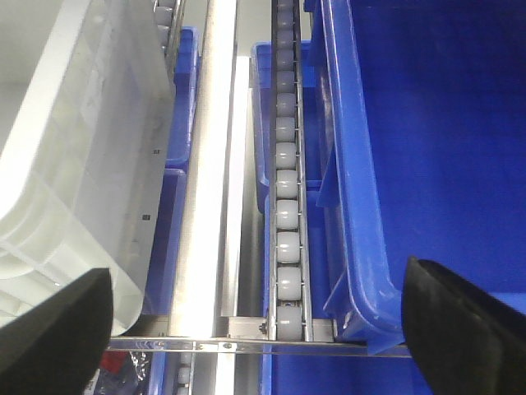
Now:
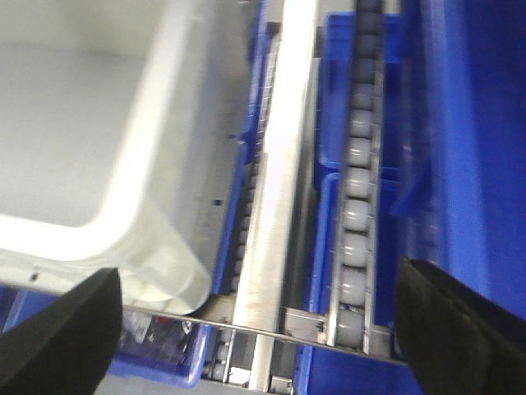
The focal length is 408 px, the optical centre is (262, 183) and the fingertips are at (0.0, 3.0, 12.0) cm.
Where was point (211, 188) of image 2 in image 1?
[138, 204]
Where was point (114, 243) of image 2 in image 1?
[2, 224]
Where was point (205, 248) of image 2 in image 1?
[135, 266]
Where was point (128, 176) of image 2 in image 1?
[17, 159]
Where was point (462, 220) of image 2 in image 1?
[357, 187]
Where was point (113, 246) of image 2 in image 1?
[0, 226]
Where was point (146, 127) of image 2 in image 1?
[36, 112]
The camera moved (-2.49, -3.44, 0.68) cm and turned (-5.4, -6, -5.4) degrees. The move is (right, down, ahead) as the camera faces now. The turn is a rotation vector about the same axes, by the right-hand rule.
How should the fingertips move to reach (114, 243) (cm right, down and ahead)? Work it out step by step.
In image 1: (2, 224)
Lens distortion: small
With the camera's turn undone = (2, 224) rotated by (5.4, 6, 5.4) degrees = (58, 163)
Shift in y = 163 - 243 = -80 px
Pixels from centre = 163 - 183 = -20 px
Depth = (focal length * move down - pixels from centre * move ahead) / shift = (408 * (-3.44) - (-20) * 0.68) / (-80) = (-1403.52 - (-13.6)) / (-80) = -1389.92 / (-80) = 17.4 cm
Right of the camera = (x - centre x) * depth / focal length = (114 - 262) * 17.4 / 408 = -6.3 cm
Down from the camera = (y - centre y) * depth / focal length = (243 - 183) * 17.4 / 408 = 2.6 cm
From the fingertips = (right, down, depth) - fingertips = (-6.3, 2.6, 17.4) - (0.0, 3.0, 12.0) = (-6.3, -0.4, 5.4) cm
If I closed now, would that point be between the fingertips? no
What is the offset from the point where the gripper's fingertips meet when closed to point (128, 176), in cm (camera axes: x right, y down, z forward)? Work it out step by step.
In image 1: (17, 159)
Lens distortion: small
With the camera's turn undone = (17, 159) rotated by (5.4, 6, 5.4) degrees = (74, 102)
Shift in y = 102 - 176 = -74 px
Pixels from centre = 102 - 183 = -81 px
Depth = (focal length * move down - pixels from centre * move ahead) / shift = (408 * (-3.44) - (-81) * 0.68) / (-74) = (-1403.52 - (-55.08)) / (-74) = -1348.44 / (-74) = 18.2 cm
Right of the camera = (x - centre x) * depth / focal length = (128 - 262) * 18.2 / 408 = -6.0 cm
Down from the camera = (y - centre y) * depth / focal length = (176 - 183) * 18.2 / 408 = -0.3 cm
From the fingertips = (right, down, depth) - fingertips = (-6.0, -0.3, 18.2) - (0.0, 3.0, 12.0) = (-6.0, -3.3, 6.2) cm
If I closed now, would that point be between the fingertips? no
